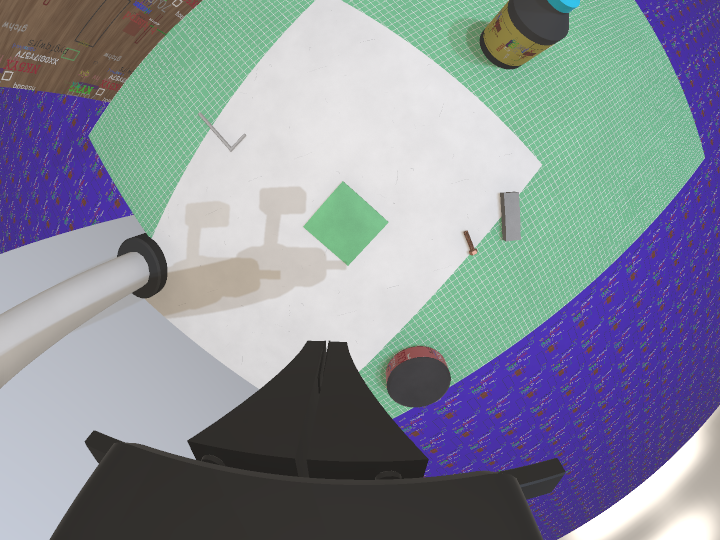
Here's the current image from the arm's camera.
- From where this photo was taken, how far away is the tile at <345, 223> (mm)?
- approximately 340 millimetres
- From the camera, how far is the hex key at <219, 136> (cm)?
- approximately 31.1 centimetres
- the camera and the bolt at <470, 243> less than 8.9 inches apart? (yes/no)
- no
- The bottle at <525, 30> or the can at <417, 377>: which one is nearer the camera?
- the bottle
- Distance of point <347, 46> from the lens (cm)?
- approximately 28.2 centimetres
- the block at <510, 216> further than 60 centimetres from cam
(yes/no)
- no
